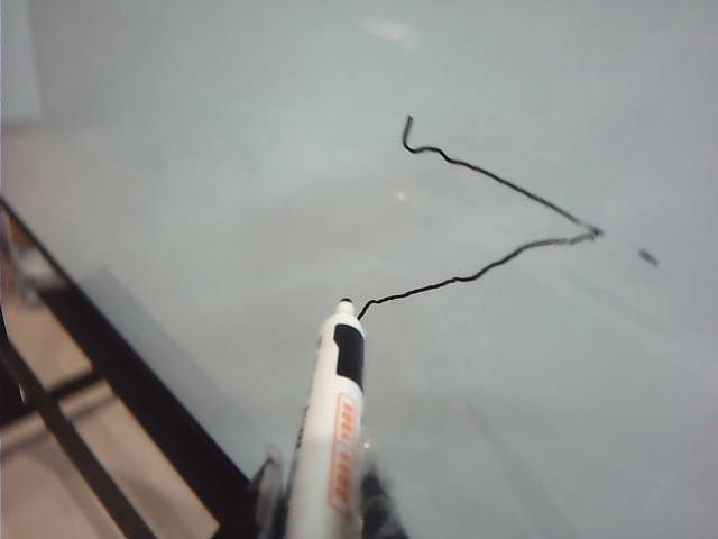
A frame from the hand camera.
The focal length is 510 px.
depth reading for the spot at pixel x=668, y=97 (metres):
0.149
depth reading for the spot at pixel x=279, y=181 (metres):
0.271
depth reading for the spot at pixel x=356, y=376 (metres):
0.129
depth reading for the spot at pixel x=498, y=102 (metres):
0.181
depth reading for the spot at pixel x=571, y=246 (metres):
0.179
